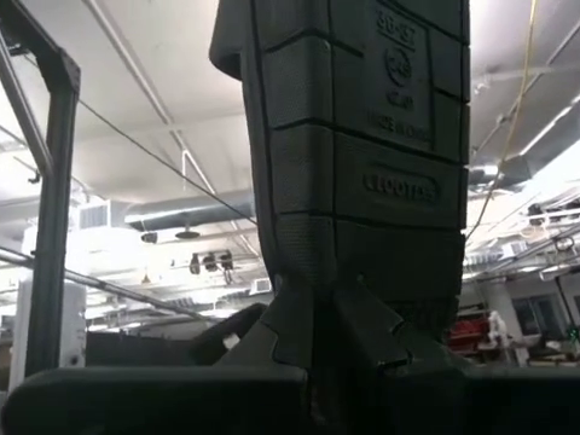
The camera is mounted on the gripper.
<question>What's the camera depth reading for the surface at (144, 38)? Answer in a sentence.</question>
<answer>Its depth is about 233 cm.</answer>
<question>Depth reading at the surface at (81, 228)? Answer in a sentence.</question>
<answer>The camera is 354 cm from the surface at (81, 228).</answer>
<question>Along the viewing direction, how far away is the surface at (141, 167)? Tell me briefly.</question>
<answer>Estimated at 344 cm.</answer>
